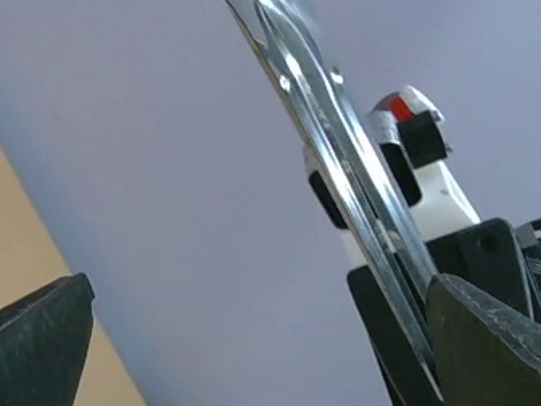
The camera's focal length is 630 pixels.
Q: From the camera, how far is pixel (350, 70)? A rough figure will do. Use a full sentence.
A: The depth of pixel (350, 70) is 79 centimetres.
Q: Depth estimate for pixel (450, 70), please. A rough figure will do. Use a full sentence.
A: In this image, the depth of pixel (450, 70) is roughly 77 centimetres.
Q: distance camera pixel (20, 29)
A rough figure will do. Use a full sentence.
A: In this image, the depth of pixel (20, 29) is roughly 85 centimetres.
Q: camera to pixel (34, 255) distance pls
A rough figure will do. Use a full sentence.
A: Pixel (34, 255) is at a depth of 81 centimetres.
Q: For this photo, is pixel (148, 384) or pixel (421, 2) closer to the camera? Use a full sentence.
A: Of pixel (148, 384) and pixel (421, 2), the shallower in depth is pixel (421, 2).
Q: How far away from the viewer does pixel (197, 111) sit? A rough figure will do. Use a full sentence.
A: Pixel (197, 111) has a depth from the camera of 82 centimetres.
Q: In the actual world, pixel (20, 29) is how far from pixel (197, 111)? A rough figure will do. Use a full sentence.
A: Going straight from pixel (20, 29) to pixel (197, 111) covers 26 centimetres.
